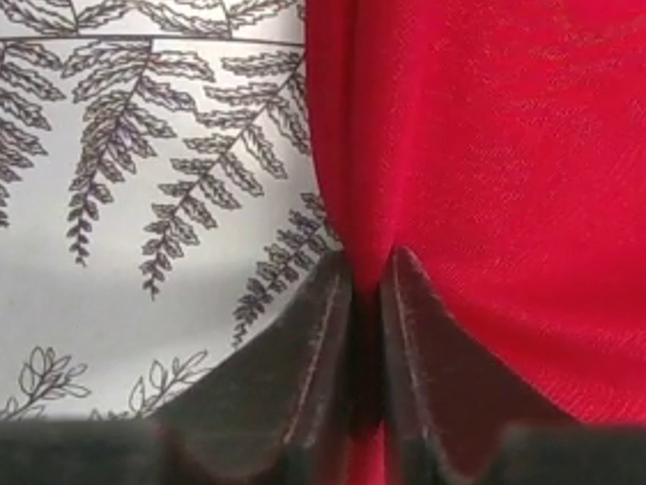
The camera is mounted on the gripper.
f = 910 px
[request] Which object lies further away from the lens, the surface at (417, 378) or the surface at (70, 162)?
[reply] surface at (70, 162)
[request] What depth would a depth sensor at the camera report for the surface at (412, 116)? I need it in cm.
[reply] 13.4
[request] Estimate depth: the surface at (433, 148). I need it in cm.
[reply] 14.2
[request] Distance from the surface at (433, 148) to the surface at (412, 116)? I need it in cm.
[reply] 1.0
